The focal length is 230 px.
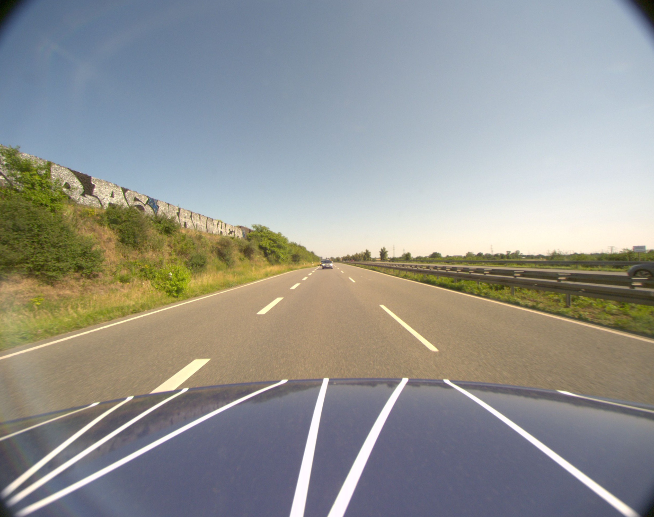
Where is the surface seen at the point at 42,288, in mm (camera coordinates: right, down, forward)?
(-10470, 1115, 8581)

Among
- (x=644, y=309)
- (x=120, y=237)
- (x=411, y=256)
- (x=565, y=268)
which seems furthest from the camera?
(x=411, y=256)

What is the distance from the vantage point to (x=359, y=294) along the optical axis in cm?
1065

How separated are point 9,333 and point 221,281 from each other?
9.48 meters

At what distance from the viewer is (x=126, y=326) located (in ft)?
21.2

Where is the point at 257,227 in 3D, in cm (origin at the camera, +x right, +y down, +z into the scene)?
(-1335, -584, 4469)

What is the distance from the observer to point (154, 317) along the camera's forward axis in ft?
24.6

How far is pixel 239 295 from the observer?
11886mm

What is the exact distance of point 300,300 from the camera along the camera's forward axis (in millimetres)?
9866

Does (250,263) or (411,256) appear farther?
(411,256)

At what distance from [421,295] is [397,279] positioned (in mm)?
8079

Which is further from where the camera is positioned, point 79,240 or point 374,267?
point 374,267

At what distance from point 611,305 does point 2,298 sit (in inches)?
656

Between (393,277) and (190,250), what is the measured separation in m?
16.4

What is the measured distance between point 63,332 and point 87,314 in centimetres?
229

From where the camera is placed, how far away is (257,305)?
29.7 ft

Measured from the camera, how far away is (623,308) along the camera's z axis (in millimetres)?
6069

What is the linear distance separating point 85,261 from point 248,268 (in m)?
18.2

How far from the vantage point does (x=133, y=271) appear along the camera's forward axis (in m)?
12.5

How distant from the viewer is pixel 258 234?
41909mm

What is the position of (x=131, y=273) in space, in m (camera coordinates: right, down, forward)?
(-10.54, 0.81, 12.54)

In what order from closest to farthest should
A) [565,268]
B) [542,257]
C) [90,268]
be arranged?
[90,268] → [565,268] → [542,257]

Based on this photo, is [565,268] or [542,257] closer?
[565,268]
